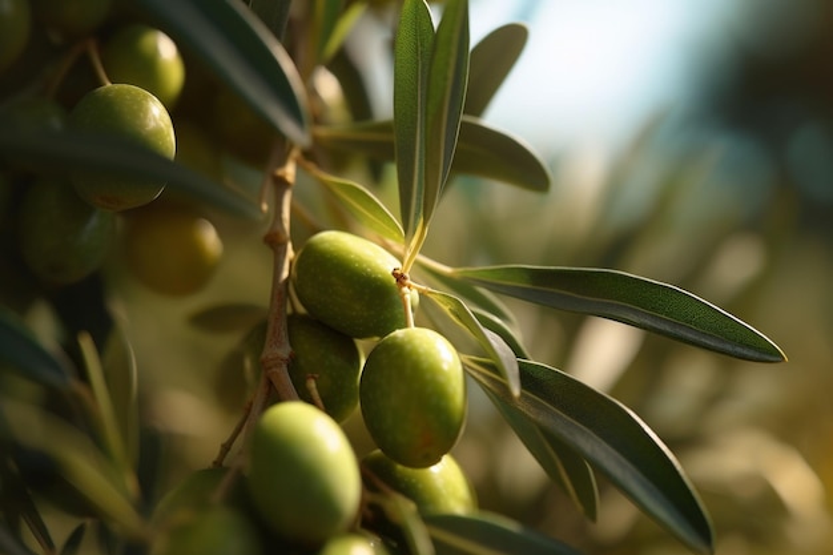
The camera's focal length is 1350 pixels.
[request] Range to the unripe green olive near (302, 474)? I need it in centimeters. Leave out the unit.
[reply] 20
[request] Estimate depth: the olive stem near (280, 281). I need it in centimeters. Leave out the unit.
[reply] 25
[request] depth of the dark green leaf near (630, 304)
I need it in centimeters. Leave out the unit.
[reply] 24
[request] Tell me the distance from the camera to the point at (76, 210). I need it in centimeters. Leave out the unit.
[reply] 26
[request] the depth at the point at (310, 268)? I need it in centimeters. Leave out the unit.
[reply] 24
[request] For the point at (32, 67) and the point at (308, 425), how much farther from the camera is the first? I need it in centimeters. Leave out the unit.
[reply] 8
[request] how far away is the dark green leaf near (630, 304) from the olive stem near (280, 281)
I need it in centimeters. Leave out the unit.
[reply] 6
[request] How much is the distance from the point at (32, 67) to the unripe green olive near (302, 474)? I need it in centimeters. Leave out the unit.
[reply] 13
